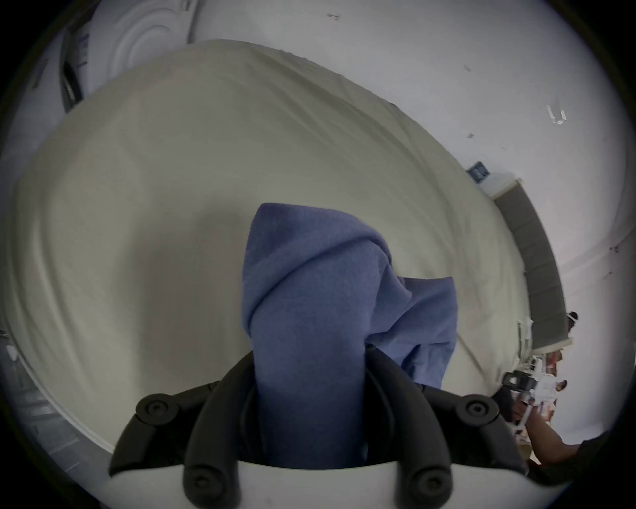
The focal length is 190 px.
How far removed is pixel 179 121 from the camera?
158 mm

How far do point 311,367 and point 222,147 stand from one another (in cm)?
22.3

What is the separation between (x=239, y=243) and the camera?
14.9cm

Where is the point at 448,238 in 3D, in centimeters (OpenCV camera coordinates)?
(25.1, -3.2, 30.8)

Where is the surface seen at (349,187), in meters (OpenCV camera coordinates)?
(0.040, -0.086, 0.228)

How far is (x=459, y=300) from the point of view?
0.259m

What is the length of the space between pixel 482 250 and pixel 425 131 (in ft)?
2.356

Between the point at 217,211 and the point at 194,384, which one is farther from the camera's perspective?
the point at 217,211

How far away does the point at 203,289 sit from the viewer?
124 mm

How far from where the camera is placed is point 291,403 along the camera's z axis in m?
0.062

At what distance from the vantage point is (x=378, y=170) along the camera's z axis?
0.911 ft

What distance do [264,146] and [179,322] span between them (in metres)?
0.204

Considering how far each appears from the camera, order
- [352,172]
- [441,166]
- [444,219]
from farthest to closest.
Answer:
[441,166]
[444,219]
[352,172]

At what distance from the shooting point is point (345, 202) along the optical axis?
0.708ft

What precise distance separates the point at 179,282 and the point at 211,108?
24.5cm

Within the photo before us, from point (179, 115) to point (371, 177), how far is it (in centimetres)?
29.5

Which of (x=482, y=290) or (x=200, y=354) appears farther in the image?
(x=482, y=290)

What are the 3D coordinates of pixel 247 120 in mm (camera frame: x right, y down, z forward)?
(-95, -183, 202)

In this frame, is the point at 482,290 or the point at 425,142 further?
the point at 425,142

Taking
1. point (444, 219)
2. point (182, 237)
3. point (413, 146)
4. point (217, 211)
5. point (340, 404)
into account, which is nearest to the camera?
point (340, 404)

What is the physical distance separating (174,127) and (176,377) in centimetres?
26.7

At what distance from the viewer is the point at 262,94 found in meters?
0.240

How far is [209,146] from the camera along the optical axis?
166 mm
